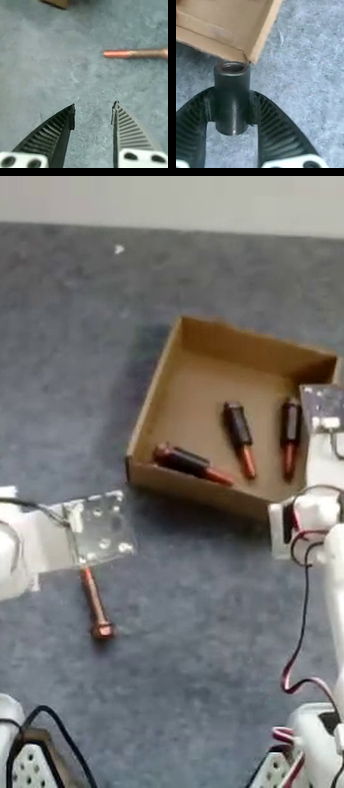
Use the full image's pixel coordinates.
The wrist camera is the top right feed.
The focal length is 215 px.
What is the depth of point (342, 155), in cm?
17.2
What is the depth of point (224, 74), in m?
0.103
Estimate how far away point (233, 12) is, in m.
0.161
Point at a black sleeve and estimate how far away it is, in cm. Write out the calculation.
Pixel: (230, 92)
Edges: (232, 61), (232, 135)
Span in the image = 135 − 61 = 74 px
Physical span ≈ 3.9 cm
Distance = focal length × physical span / span in the image = 215 × 3.9 / 74 = 11.3 cm
